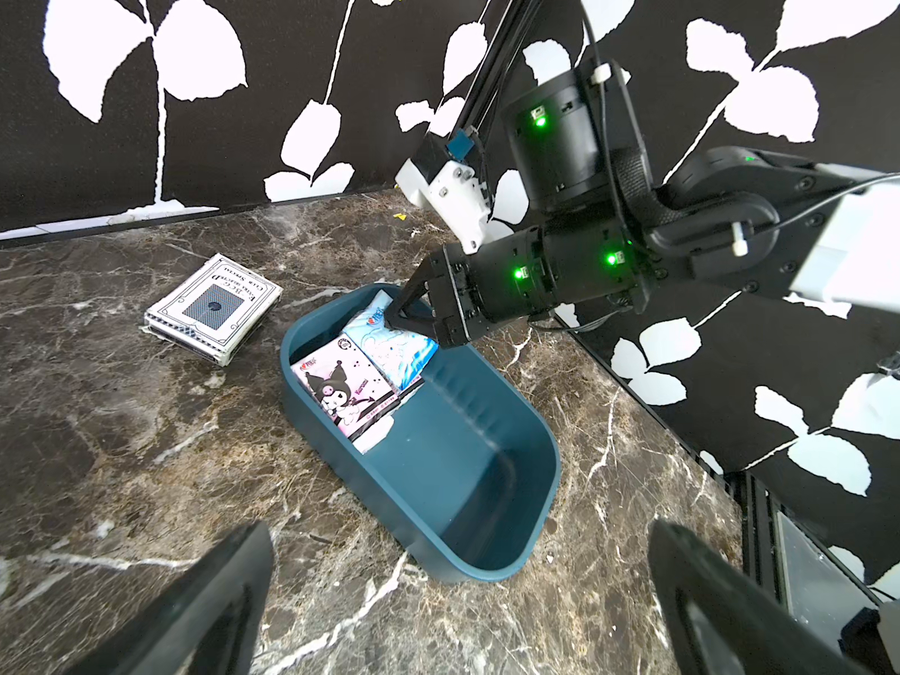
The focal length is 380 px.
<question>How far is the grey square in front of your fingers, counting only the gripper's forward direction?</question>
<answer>Around 23.4 cm forward.</answer>
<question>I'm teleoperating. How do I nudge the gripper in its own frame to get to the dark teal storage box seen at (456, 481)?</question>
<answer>Shift 1.1 cm left, 19.8 cm down and 19.8 cm forward.</answer>
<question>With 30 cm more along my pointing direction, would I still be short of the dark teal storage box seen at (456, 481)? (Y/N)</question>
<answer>N.</answer>
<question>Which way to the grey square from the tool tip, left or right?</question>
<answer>Left, no doubt.</answer>
